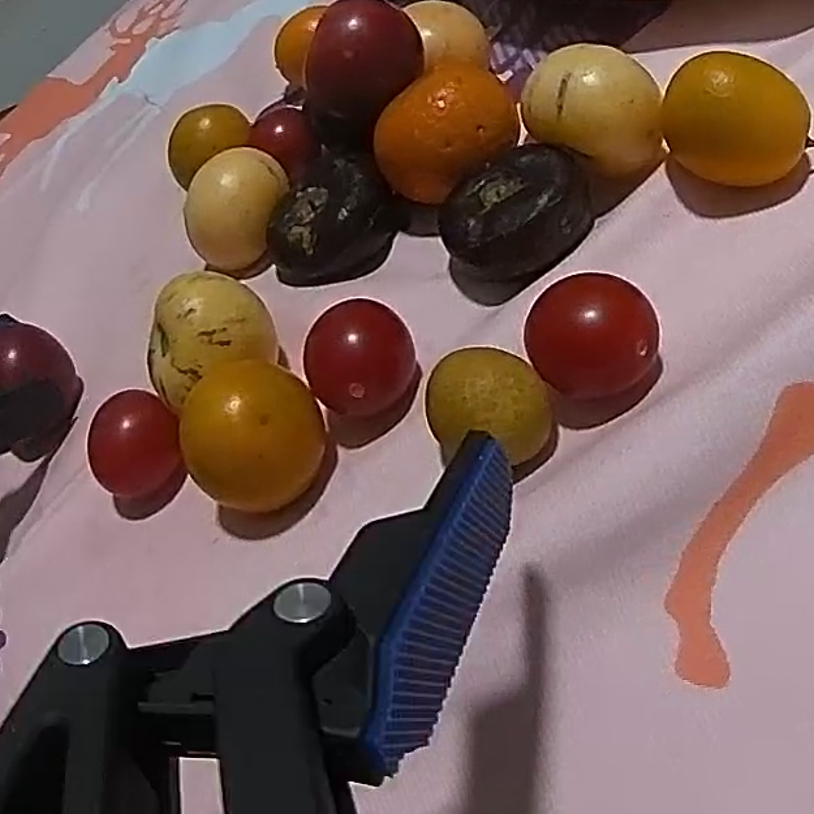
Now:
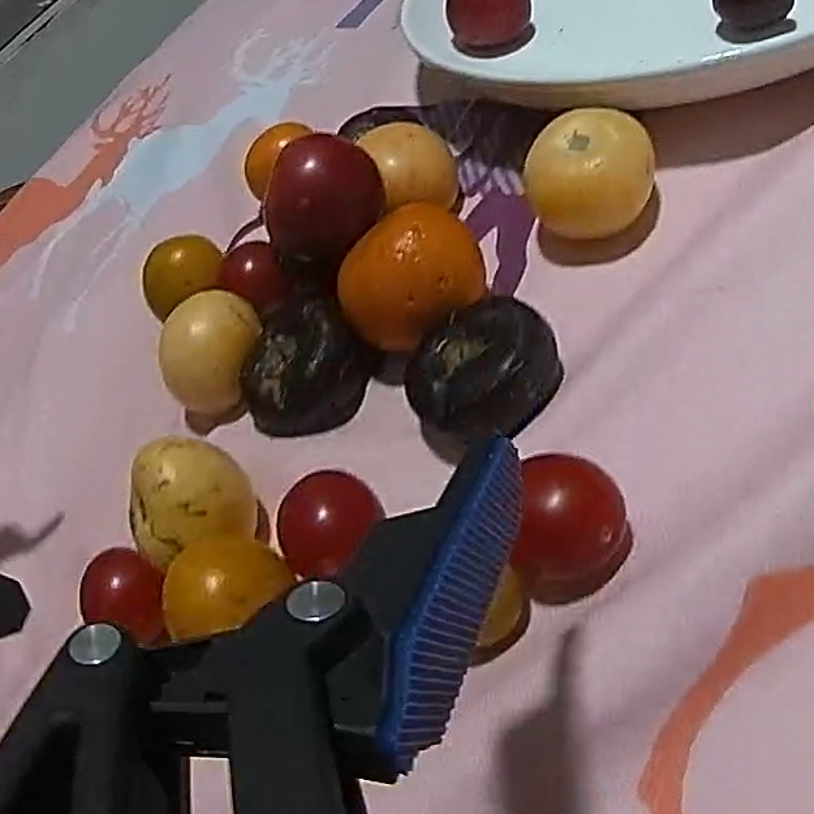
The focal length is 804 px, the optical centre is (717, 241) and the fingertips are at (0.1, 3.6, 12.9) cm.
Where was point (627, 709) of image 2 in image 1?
[657, 515]
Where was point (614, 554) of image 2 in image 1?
[647, 370]
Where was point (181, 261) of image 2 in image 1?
[208, 128]
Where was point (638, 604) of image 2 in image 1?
[671, 415]
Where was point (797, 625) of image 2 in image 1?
out of view
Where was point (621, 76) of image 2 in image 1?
out of view
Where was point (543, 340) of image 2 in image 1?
[579, 182]
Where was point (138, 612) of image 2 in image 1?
[150, 454]
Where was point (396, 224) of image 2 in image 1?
[437, 78]
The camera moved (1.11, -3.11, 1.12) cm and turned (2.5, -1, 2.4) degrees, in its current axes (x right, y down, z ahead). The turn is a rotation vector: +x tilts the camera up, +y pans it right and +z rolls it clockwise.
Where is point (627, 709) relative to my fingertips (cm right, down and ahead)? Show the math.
In image 1: (657, 515)
Lens distortion: too large to triangulate
Estimated depth ~ 13.9 cm
Right of the camera ~ -1.8 cm
Down from the camera ~ 9.3 cm
Offset = (right, down, depth) - fingertips = (-1.8, 9.3, 13.9) - (0.1, 3.6, 12.9) = (-1.9, 5.7, 1.0) cm
Between the fingers? no
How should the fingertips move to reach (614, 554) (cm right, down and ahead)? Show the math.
In image 1: (647, 370)
Lens distortion: too large to triangulate
Estimated depth ~ 16.4 cm
Right of the camera ~ -2.2 cm
Down from the camera ~ 6.8 cm
Offset = (right, down, depth) - fingertips = (-2.2, 6.8, 16.4) - (0.1, 3.6, 12.9) = (-2.3, 3.2, 3.5) cm
Between the fingers? no
